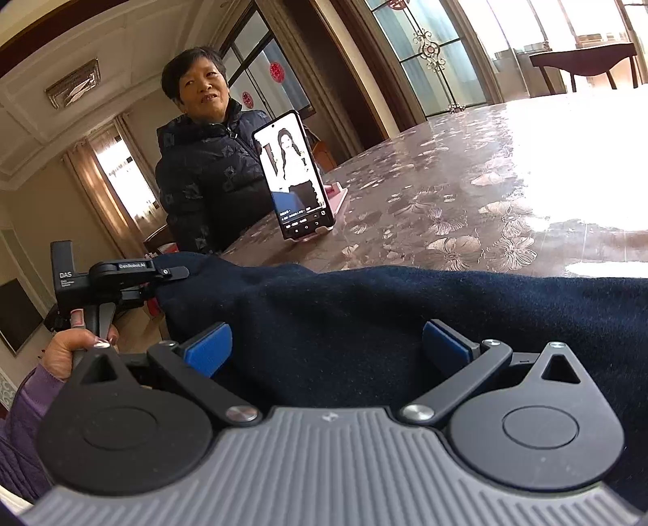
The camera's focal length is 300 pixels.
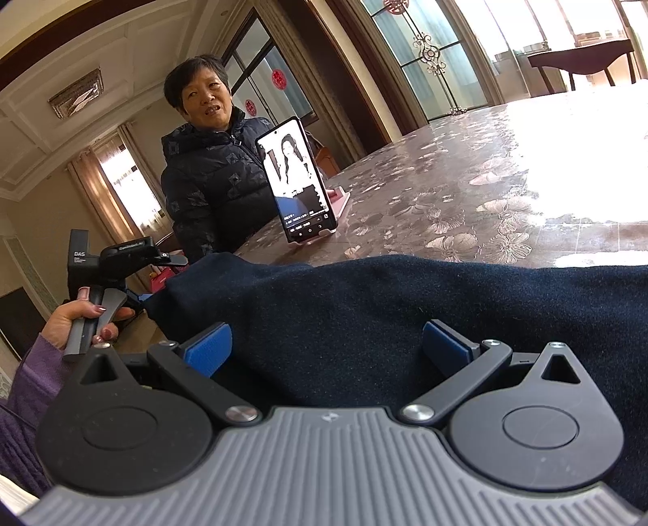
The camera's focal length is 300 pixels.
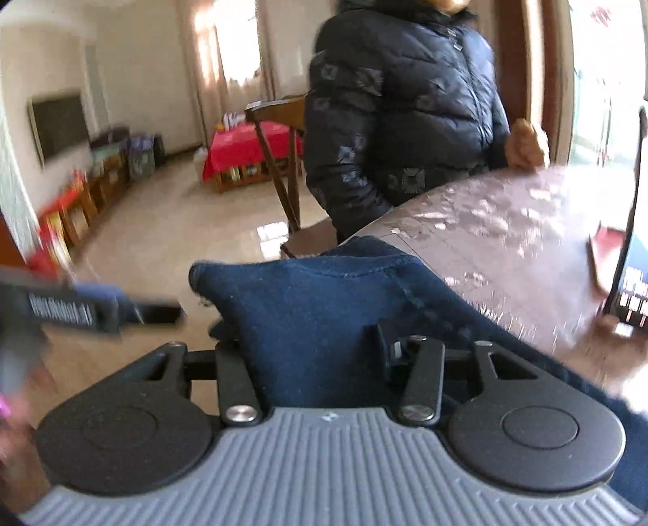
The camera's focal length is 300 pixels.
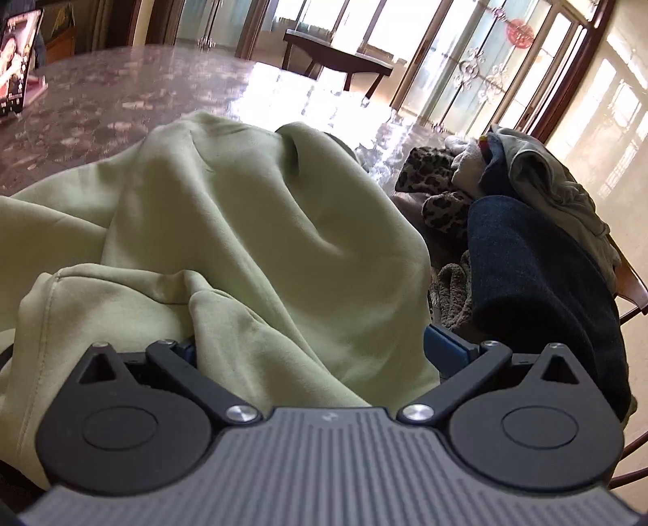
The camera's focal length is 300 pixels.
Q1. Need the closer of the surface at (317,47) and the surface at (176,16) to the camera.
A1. The surface at (317,47)

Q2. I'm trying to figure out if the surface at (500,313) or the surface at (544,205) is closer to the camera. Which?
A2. The surface at (500,313)

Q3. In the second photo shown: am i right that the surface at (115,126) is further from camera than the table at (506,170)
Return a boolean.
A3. True

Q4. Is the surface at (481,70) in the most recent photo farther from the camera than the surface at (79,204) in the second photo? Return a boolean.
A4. False

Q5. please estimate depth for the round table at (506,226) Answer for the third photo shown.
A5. About 28.0 centimetres

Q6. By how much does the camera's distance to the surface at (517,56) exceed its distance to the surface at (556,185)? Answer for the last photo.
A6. About 140.2 centimetres

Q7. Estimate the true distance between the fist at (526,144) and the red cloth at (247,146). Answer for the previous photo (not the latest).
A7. About 253.4 centimetres

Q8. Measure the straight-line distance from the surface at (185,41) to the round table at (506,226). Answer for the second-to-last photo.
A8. About 515.1 centimetres

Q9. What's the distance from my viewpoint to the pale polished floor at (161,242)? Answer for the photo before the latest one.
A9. About 223.2 centimetres

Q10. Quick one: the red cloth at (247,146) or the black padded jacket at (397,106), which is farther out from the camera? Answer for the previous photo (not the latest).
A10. The red cloth

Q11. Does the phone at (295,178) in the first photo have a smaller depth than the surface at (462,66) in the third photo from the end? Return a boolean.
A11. True

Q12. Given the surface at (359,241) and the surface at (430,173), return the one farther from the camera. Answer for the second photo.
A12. The surface at (430,173)

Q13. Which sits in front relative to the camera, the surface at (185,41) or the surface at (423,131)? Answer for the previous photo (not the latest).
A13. The surface at (423,131)

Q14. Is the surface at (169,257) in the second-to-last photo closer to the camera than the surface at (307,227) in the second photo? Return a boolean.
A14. False

